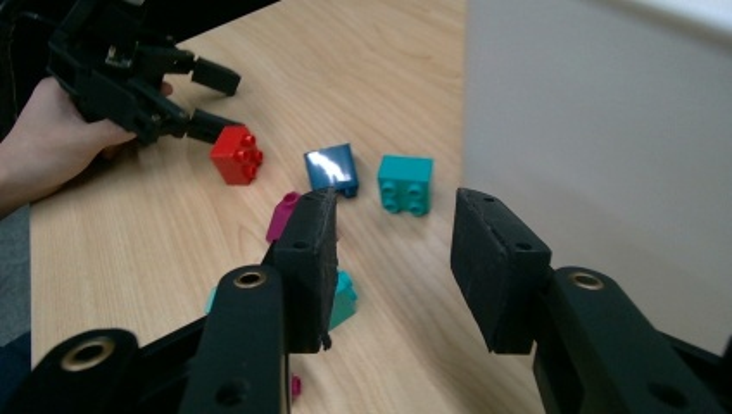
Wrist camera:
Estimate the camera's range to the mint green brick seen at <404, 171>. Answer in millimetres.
I'd say 225 millimetres.

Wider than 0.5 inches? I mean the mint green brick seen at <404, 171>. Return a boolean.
True

